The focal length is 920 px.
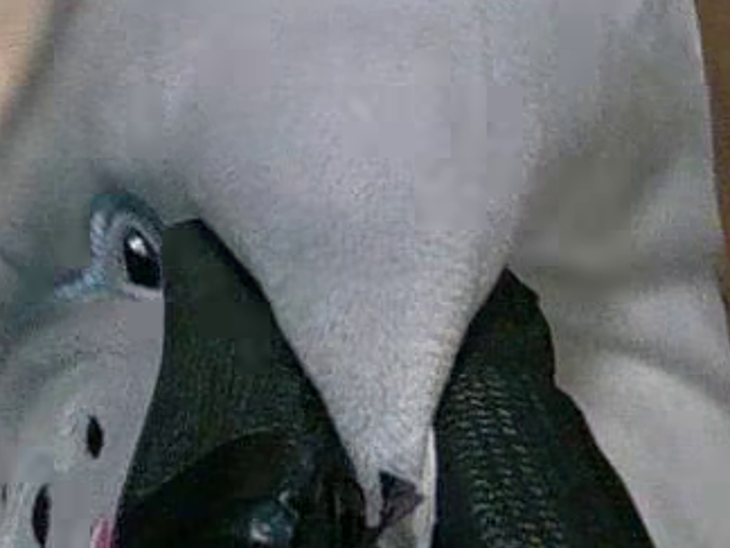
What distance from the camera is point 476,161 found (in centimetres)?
7.4

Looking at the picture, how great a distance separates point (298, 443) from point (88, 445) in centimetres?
6.6

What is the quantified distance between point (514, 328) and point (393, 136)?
1.8cm

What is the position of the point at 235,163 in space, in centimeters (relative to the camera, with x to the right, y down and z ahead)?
(-1.2, -1.0, 8.0)

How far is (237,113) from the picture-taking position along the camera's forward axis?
0.278 ft

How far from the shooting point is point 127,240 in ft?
0.361

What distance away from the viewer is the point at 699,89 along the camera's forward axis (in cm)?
14.0

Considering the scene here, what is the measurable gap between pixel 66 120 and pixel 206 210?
52mm

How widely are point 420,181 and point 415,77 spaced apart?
0.040 ft

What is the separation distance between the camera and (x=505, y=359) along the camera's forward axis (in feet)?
0.219

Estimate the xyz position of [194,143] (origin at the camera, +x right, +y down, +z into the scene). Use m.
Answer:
(-0.017, -0.013, 0.089)

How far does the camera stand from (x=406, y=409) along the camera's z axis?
0.063 metres

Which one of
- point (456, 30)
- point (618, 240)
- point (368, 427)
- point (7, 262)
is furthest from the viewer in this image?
point (7, 262)

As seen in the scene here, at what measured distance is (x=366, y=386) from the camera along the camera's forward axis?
6.4 centimetres

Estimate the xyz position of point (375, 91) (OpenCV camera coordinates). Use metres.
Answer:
(0.001, -0.016, 0.078)

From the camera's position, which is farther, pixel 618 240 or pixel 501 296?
pixel 618 240

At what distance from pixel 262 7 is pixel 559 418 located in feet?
0.169

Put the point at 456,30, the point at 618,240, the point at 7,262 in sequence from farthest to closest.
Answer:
the point at 7,262, the point at 618,240, the point at 456,30

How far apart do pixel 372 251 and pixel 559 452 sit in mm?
19

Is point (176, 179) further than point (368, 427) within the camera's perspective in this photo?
Yes

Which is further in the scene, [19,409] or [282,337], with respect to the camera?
[19,409]

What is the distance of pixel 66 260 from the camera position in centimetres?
12.7

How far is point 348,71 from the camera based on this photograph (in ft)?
0.264
